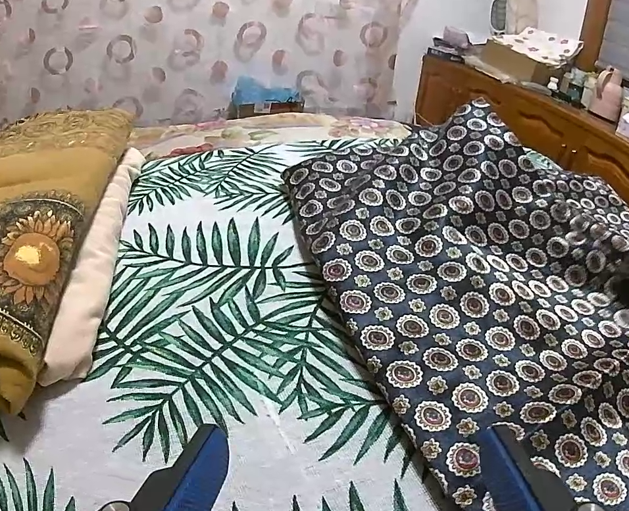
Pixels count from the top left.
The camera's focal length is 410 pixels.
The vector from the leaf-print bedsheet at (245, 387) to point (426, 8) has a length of 226.0cm.
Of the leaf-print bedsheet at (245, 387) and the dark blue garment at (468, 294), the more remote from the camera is the dark blue garment.
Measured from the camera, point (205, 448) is 9.6cm away.
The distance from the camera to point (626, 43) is 124.8cm.
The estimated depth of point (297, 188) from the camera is 29.0cm.
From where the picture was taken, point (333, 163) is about 29.4cm away.
